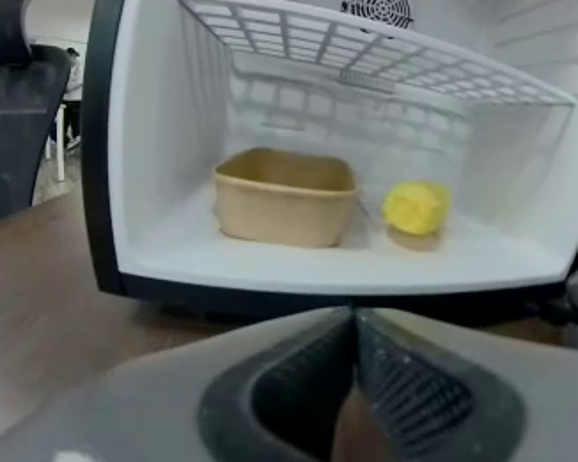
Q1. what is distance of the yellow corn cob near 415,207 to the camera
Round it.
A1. Approximately 20 centimetres.

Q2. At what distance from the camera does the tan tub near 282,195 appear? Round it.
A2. Approximately 18 centimetres.

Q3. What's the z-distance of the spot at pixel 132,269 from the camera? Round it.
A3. Approximately 17 centimetres.

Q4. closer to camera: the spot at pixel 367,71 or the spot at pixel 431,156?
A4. The spot at pixel 367,71.

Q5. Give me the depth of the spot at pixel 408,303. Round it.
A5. Approximately 18 centimetres.

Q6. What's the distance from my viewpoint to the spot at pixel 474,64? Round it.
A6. Approximately 16 centimetres.

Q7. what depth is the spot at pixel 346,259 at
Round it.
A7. Approximately 20 centimetres.

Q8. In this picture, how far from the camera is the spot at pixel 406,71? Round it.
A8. Approximately 23 centimetres.

